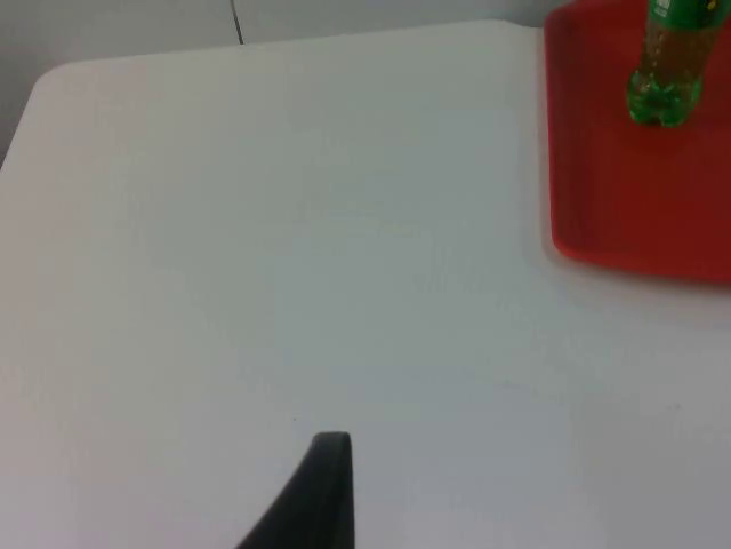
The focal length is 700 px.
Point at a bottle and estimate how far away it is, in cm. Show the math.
Location: (664, 88)
Endpoints: (642, 51), (704, 66)
Apparent size = √((704 − 642)² + (66 − 51)²) = 64 px
Real size ≈ 5.0 cm
Depth = focal length × real size / apparent size = 700 × 5.0 / 64 = 54.7 cm
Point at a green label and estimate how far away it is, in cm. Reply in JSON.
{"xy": [676, 17], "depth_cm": 53.2}
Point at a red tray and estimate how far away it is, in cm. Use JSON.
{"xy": [641, 195], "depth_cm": 55.6}
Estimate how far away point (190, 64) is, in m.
0.724
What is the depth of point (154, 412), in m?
0.461
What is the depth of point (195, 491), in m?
0.424
